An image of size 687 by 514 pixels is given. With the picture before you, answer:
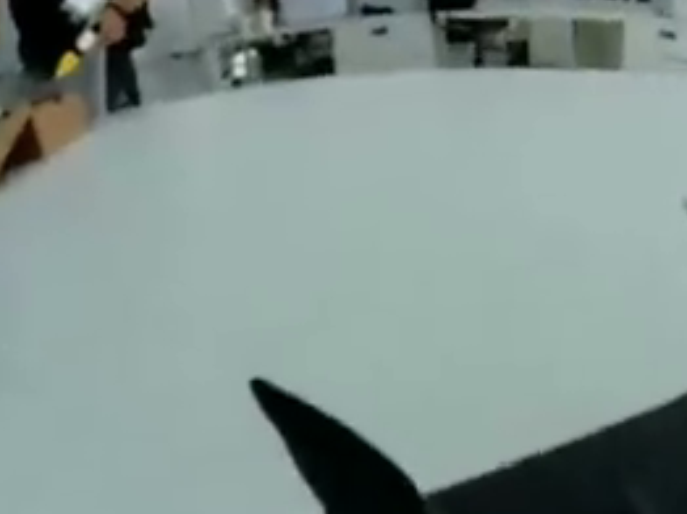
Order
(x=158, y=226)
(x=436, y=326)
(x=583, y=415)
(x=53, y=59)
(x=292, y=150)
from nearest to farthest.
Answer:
(x=583, y=415) < (x=436, y=326) < (x=158, y=226) < (x=292, y=150) < (x=53, y=59)

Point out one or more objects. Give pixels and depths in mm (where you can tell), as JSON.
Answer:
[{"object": "dark sleeve", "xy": [363, 483]}, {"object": "white table", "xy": [363, 234], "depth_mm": 422}]

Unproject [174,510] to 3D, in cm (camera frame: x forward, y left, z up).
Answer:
(22.1, 7.9, -10.8)

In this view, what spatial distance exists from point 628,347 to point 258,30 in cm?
220.8

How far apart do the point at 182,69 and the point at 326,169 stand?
225.0 cm

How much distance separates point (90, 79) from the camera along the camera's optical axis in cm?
109.3

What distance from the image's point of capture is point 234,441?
254mm

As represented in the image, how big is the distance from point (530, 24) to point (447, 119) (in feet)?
13.922

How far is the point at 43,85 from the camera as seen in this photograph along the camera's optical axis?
1087 mm

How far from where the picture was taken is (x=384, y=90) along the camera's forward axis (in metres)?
0.847

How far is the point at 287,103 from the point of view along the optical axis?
0.870m

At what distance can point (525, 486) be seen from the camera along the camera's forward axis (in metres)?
0.200

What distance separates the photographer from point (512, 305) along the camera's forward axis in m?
0.315

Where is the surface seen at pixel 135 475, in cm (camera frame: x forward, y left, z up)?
(24.3, 10.5, -10.1)

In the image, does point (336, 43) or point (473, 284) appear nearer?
point (473, 284)

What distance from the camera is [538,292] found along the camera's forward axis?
0.321 metres

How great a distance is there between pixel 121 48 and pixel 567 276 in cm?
121.1

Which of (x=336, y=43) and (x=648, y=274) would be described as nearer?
(x=648, y=274)
